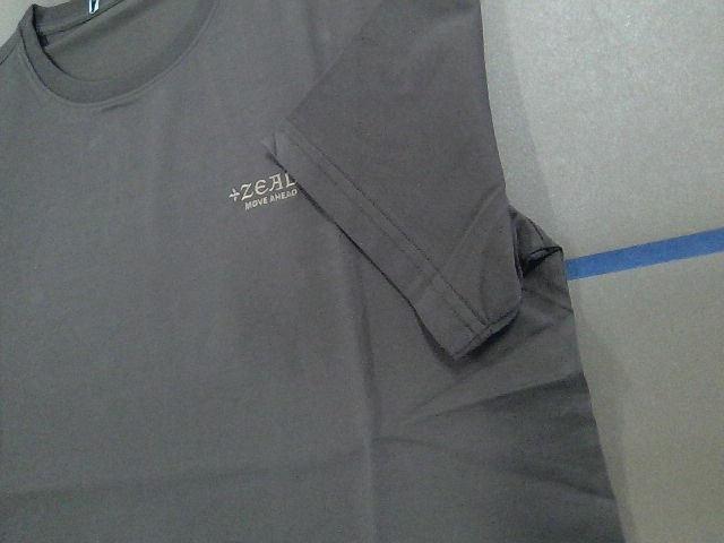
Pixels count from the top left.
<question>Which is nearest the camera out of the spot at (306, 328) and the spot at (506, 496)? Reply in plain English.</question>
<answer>the spot at (506, 496)</answer>
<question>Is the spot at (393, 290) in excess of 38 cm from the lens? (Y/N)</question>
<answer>N</answer>
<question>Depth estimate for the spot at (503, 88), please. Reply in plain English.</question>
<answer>Looks like 27.2 cm.</answer>
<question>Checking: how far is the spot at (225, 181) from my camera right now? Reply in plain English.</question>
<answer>32.5 cm.</answer>
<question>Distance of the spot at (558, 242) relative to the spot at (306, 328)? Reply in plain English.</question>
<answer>About 13.8 cm.</answer>
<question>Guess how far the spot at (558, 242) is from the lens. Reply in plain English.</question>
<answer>The camera is 25.1 cm from the spot at (558, 242).</answer>
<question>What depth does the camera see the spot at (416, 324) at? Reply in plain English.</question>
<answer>That's 26.7 cm.</answer>
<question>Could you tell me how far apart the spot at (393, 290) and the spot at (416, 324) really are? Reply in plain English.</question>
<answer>About 2.2 cm.</answer>
